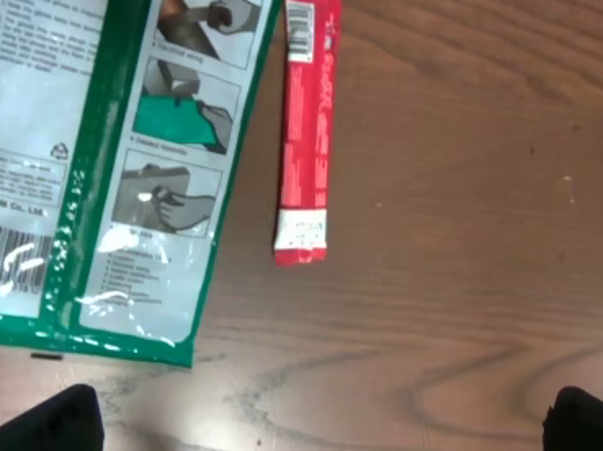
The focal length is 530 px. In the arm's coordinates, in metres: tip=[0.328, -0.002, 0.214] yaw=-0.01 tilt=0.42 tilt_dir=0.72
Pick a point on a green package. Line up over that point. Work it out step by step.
Green package: at (125, 36)
Spot straight below the gripper: (197, 224)
Gap right in the picture ≈ -0.033 m
Gap up in the picture ≈ 0.096 m
Picture right, in the arm's axes = (cos(yaw), sin(yaw)) = (cos(-0.01), sin(-0.01)) = (1.000, -0.010)
Picture up, in the arm's axes = (-sin(yaw), cos(yaw)) = (0.010, 1.000)
Move = gap right × picture right + gap up × picture up = -0.033 × (1.000, -0.010) + 0.096 × (0.010, 1.000) = (-0.032, 0.096) m
Goal = tip + move = (0.328, -0.002) + (-0.032, 0.096) = (0.296, 0.094) m
Length of the move = √((-0.032)² + 0.096²) = 0.101 m
Lined up already (within 0.02 m)? 0.101 ≥ 0.02, so no
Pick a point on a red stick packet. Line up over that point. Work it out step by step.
Red stick packet: at (312, 4)
Spot straight below the gripper: (197, 224)
Gap right in the picture ≈ 0.066 m
Gap up in the picture ≈ 0.120 m
Picture right, in the arm's axes = (cos(yaw), sin(yaw)) = (cos(-0.01), sin(-0.01)) = (1.000, -0.010)
Picture up, in the arm's axes = (-sin(yaw), cos(yaw)) = (0.010, 1.000)
Move = gap right × picture right + gap up × picture up = 0.066 × (1.000, -0.010) + 0.120 × (0.010, 1.000) = (0.067, 0.119) m
Goal = tip + move = (0.328, -0.002) + (0.067, 0.119) = (0.395, 0.117) m
Length of the move = √(0.067² + 0.119²) = 0.137 m
Lined up already (within 0.02 m)? 0.137 ≥ 0.02, so no
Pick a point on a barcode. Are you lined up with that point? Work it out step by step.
Barcode: at (8, 252)
Spot straight below the gripper: (197, 224)
Gap right in the picture ≈ -0.094 m
Gap up in the picture ≈ -0.011 m
Picture right, in the arm's axes = (cos(yaw), sin(yaw)) = (cos(-0.01), sin(-0.01)) = (1.000, -0.010)
Picture up, in the arm's axes = (-sin(yaw), cos(yaw)) = (0.010, 1.000)
Move = gap right × picture right + gap up × picture up = -0.094 × (1.000, -0.010) + (-0.011) × (0.010, 1.000) = (-0.094, -0.010) m
Goal = tip + move = (0.328, -0.002) + (-0.094, -0.010) = (0.234, -0.012) m
Length of the move = √((-0.094)² + (-0.010)²) = 0.095 m
Lined up (within 0.02 m)? 0.095 ≥ 0.02, so no
